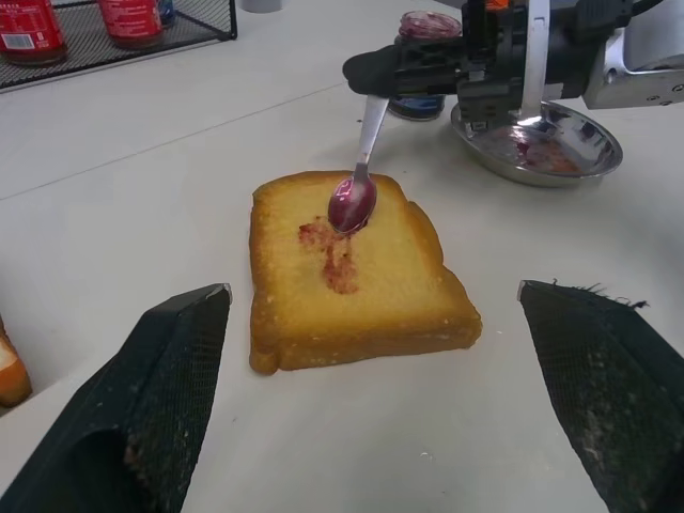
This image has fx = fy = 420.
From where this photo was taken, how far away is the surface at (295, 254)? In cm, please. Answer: 23.5
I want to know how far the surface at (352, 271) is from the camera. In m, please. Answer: 0.229
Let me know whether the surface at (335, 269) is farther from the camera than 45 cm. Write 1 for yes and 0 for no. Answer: 0
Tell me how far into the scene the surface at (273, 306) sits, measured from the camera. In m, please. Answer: 0.207
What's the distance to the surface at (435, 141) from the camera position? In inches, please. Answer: 14.7
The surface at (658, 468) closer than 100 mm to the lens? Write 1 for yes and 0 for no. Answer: 1
